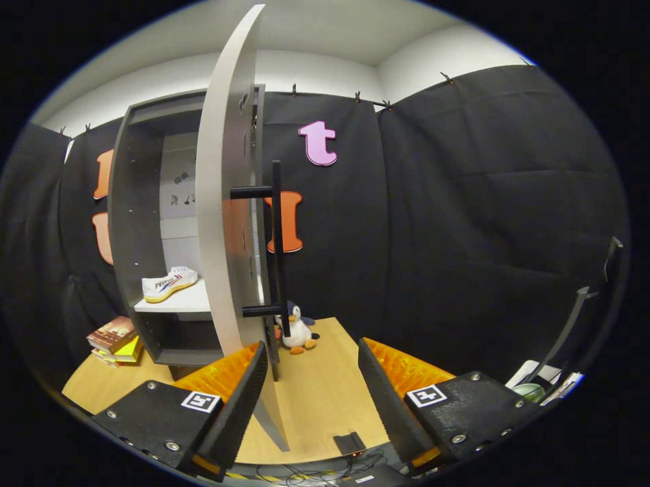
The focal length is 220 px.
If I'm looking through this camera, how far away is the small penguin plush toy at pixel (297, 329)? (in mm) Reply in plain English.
The camera is separated from the small penguin plush toy at pixel (297, 329) by 717 mm.

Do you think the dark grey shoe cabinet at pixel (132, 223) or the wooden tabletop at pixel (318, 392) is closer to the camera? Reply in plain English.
In the comparison between the dark grey shoe cabinet at pixel (132, 223) and the wooden tabletop at pixel (318, 392), the closer to the camera is the dark grey shoe cabinet.

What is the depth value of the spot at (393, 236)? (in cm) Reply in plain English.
The spot at (393, 236) lies at roughly 113.1 cm from the camera.

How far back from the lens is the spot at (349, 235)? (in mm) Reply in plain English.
From the viewpoint of this photo, the spot at (349, 235) is 1018 mm away.

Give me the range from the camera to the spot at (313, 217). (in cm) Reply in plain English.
From the viewpoint of this photo, the spot at (313, 217) is 97.2 cm away.

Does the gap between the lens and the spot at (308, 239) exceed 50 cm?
Yes.

